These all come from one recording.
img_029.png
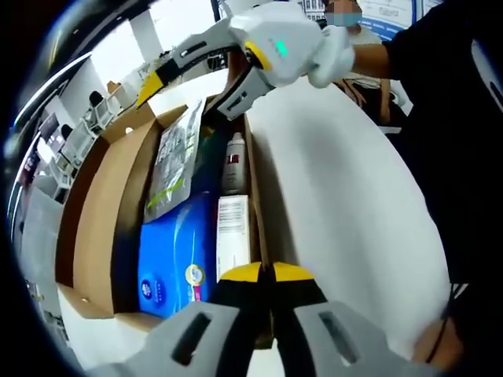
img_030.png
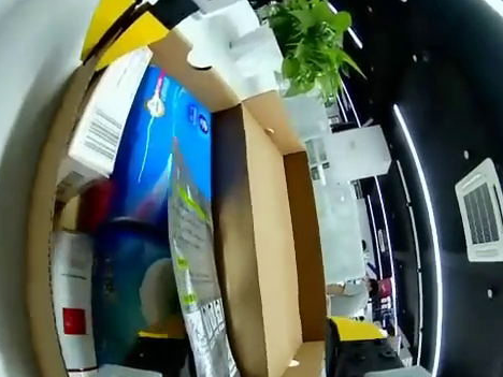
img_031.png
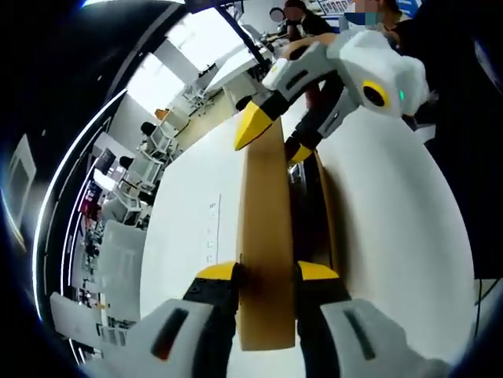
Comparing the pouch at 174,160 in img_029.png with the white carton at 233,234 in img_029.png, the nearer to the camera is the white carton.
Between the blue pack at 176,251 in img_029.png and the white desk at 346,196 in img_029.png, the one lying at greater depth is the white desk.
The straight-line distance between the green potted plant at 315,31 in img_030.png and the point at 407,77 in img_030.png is 141.7 in.
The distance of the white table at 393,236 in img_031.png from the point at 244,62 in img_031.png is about 84.4 in.
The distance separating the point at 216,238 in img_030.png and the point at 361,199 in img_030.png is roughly 224.7 in.
